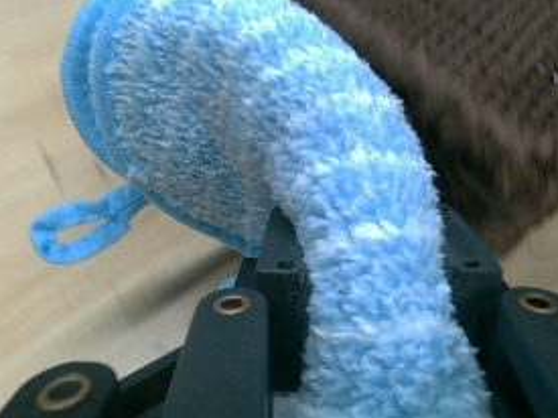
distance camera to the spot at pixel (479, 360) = 2.9 in
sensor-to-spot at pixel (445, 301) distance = 2.8 in
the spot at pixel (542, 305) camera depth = 2.8 in
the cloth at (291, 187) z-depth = 3.2 in
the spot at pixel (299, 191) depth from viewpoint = 3.2 in
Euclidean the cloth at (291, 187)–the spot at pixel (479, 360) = 1.8 in
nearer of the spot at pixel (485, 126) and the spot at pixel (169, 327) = the spot at pixel (485, 126)
